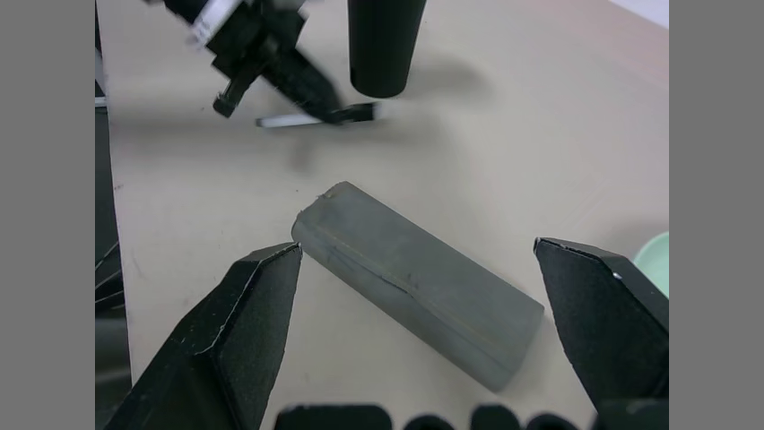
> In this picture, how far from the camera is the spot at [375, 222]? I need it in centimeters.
23.4 cm, roughly.
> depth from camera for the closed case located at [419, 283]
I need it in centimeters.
20.8 cm from the camera.
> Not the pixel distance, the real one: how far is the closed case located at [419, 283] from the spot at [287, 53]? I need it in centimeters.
About 17.2 cm apart.
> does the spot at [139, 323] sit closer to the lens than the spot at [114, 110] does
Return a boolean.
True
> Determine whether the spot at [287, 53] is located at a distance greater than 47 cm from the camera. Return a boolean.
False
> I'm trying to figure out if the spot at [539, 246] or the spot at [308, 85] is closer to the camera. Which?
Closer: the spot at [539, 246]
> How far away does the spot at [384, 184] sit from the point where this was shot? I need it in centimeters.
Approximately 27.1 cm.
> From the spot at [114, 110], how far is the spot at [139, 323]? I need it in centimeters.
Somewhere around 21.0 cm.
